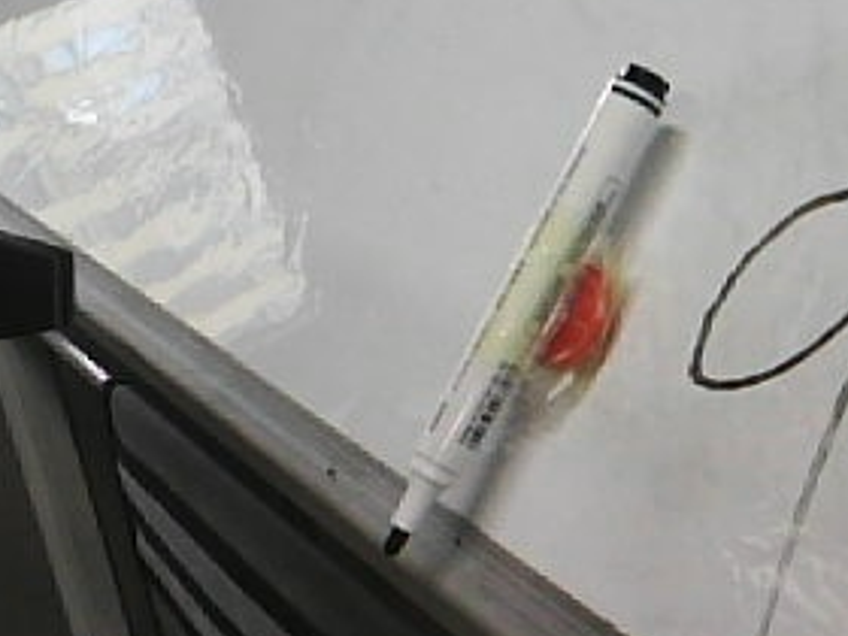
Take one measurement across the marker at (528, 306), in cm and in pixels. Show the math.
Actual size ≈ 13.5 cm
Edges: (405, 544), (650, 74)
Size in pixels = √((650 − 405)² + (544 − 74)²) = 530 px
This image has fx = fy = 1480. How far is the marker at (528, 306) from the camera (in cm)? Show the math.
Depth = focal length × actual size ÷ size in pixels = 1480 × 13.5 ÷ 530 = 37.7 cm
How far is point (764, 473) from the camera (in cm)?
33.2
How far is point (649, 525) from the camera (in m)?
0.350
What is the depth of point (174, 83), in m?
0.600
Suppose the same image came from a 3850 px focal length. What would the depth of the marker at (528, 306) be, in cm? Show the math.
Depth = focal length × actual size ÷ size in pixels = 3850 × 13.5 ÷ 530 = 98.1 cm
